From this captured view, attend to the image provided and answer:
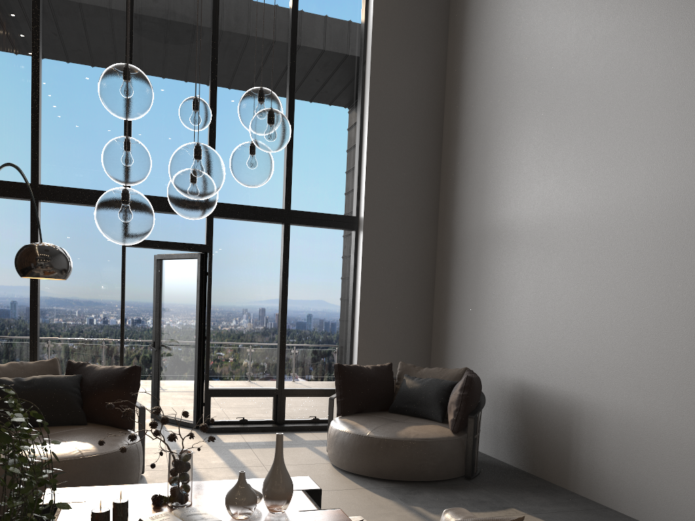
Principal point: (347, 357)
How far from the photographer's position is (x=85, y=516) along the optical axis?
278 centimetres

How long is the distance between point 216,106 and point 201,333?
2456 mm

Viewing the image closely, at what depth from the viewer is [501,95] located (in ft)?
19.4

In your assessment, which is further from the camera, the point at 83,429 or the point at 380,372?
the point at 380,372

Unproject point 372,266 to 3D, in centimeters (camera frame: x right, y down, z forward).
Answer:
(29, -106, 693)

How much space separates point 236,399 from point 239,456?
1370 mm

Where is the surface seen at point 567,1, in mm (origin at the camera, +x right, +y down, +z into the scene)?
(1855, -3001, 5002)

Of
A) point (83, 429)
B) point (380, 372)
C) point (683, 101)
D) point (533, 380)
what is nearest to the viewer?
point (683, 101)

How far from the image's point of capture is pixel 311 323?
23.1 ft

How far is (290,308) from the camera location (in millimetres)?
6932

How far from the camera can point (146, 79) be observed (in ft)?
8.81

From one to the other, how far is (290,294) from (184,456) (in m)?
4.17

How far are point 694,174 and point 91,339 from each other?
5.60 m

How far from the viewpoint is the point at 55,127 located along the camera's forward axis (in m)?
6.01

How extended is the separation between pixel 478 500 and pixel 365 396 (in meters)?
1.65

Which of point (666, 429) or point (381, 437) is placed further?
point (381, 437)

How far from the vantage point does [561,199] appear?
5028 millimetres

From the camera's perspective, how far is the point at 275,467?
115 inches

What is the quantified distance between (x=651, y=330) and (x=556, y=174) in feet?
5.68

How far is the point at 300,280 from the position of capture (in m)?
6.94

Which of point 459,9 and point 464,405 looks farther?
point 459,9

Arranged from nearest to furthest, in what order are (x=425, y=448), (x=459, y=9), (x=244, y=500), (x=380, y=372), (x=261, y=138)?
(x=261, y=138)
(x=244, y=500)
(x=425, y=448)
(x=380, y=372)
(x=459, y=9)

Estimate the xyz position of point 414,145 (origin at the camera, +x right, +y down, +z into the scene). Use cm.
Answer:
(79, -249, 698)
